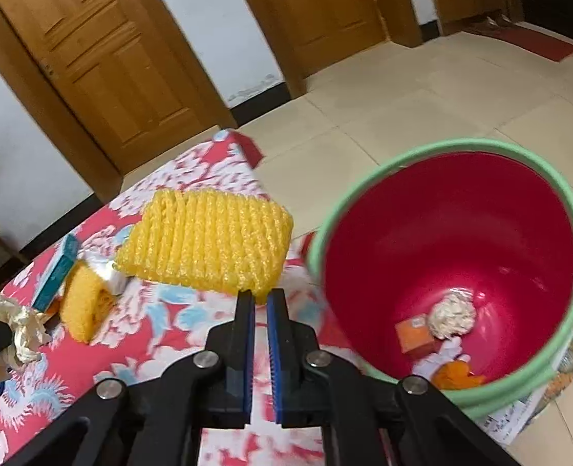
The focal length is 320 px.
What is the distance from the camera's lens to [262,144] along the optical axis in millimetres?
1503

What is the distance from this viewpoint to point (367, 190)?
1.013 ft

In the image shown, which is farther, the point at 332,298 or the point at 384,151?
the point at 384,151

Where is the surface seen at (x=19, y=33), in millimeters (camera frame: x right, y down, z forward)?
(-1592, -1207, 1075)

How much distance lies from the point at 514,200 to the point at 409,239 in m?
0.14

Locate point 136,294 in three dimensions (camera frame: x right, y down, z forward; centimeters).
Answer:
(-14.7, 6.2, 28.2)

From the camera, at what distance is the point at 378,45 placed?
6.016 feet

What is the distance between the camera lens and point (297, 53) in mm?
1747

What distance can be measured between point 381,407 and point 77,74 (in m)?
2.11

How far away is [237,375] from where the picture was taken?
0.07 m

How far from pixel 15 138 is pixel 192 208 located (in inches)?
78.63

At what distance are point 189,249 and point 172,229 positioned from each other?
1.3cm

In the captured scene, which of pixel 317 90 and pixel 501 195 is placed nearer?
pixel 501 195

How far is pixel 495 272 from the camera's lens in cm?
35.8

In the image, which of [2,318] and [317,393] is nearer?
[317,393]

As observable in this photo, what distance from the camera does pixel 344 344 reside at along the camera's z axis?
7.05 inches

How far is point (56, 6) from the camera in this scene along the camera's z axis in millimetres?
1078

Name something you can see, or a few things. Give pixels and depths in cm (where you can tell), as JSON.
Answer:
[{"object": "paper ball", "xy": [453, 313], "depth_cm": 37.3}, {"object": "yellow foam net", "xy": [205, 244]}, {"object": "orange box", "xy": [416, 336], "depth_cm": 37.1}]
